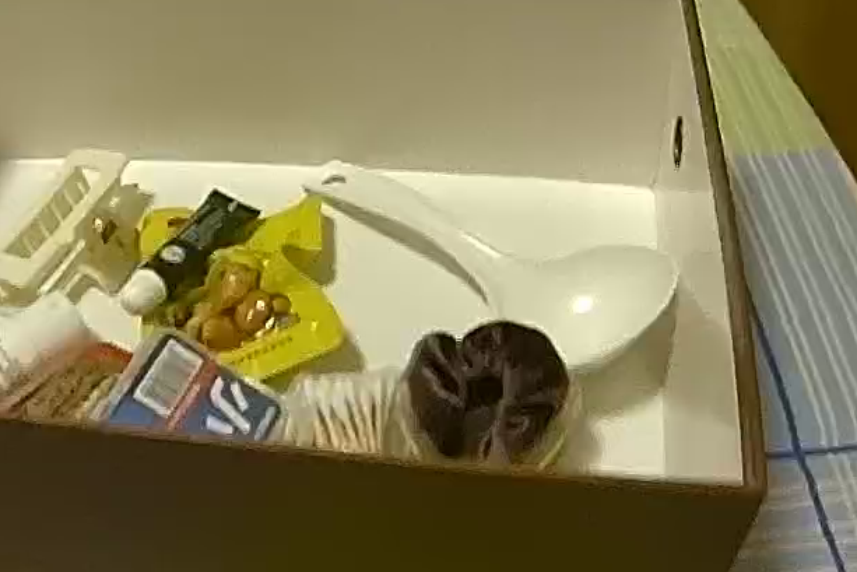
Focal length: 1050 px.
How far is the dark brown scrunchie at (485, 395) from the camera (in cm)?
35.0
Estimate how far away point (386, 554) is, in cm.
25.7
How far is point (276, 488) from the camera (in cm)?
24.5
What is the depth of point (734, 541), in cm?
22.4
